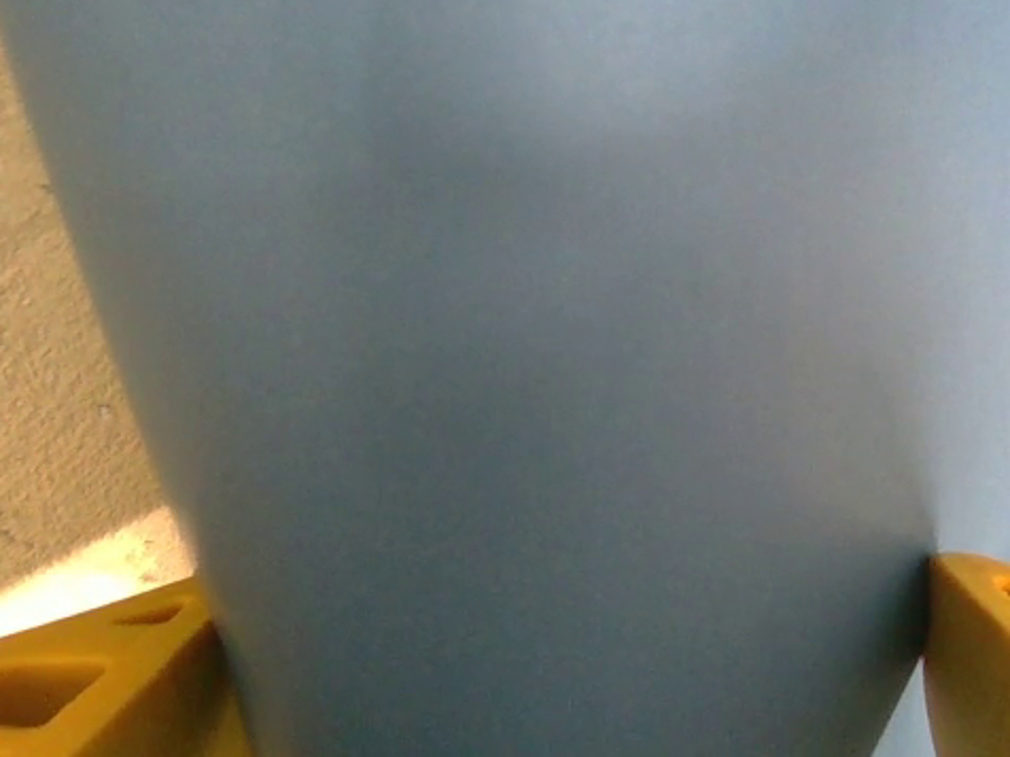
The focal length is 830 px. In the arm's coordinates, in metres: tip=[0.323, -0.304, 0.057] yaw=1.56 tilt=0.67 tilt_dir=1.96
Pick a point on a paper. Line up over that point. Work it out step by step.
Paper: at (586, 219)
Going straight down, the gripper lands at: (584, 599)
Error right in the picture ~ -0.013 m
Error up in the picture ~ 0.046 m
Picture right, in the arm's axes = (cos(yaw), sin(yaw)) = (cos(1.56), sin(1.56)) = (0.011, 1.000)
Picture up, in the arm's axes = (-sin(yaw), cos(yaw)) = (-1.000, 0.011)
Move = error right * picture right + error up * picture up = -0.013 * (0.011, 1.000) + 0.046 * (-1.000, 0.011) = (-0.046, -0.012) m
Target = tip + move = (0.323, -0.304) + (-0.046, -0.012) = (0.277, -0.316) m
Distance to move = sqrt((-0.046)**2 + (-0.012)**2) = 0.048 m
Lined up before moving (within 0.02 m)? 0.048 >= 0.02, so no
